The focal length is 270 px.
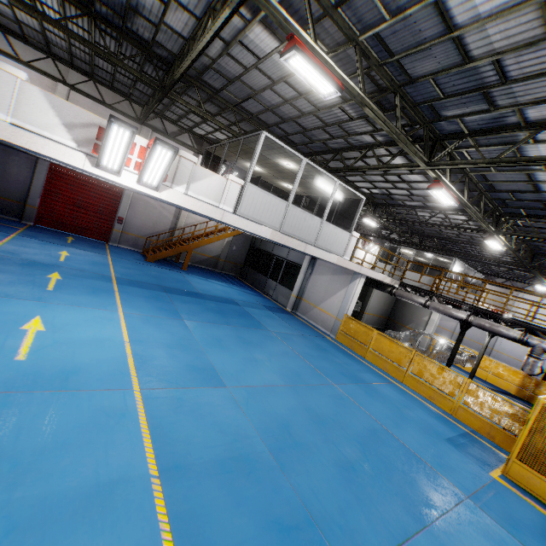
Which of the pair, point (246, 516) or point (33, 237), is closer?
point (246, 516)

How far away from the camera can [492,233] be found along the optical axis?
14.0 meters

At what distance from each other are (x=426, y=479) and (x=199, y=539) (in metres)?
5.10

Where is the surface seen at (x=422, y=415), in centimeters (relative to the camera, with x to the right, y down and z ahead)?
(500, 474, 911)

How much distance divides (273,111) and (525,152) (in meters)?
9.34

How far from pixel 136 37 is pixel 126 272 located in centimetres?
950

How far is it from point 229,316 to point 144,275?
200 inches

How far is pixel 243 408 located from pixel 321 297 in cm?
1098

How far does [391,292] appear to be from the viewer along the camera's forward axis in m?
16.0

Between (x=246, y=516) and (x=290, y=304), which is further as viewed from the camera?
(x=290, y=304)

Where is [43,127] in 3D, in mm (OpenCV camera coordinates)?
(-5484, -3470, 6512)

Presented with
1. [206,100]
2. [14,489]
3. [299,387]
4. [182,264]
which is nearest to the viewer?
[14,489]

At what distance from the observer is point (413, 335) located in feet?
58.3

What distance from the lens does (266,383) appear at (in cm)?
750

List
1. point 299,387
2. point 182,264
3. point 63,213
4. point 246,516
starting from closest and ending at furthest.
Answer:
point 246,516, point 299,387, point 63,213, point 182,264

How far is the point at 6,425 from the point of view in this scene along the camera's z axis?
3.81m

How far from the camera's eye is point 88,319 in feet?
24.6

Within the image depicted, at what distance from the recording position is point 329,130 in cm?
1195

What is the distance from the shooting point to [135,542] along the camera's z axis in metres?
3.04

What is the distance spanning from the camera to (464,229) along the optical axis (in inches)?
598

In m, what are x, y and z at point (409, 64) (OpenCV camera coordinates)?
(3.54, -5.39, 7.05)

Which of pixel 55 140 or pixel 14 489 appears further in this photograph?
pixel 55 140

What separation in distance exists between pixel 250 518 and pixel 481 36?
9.74 metres
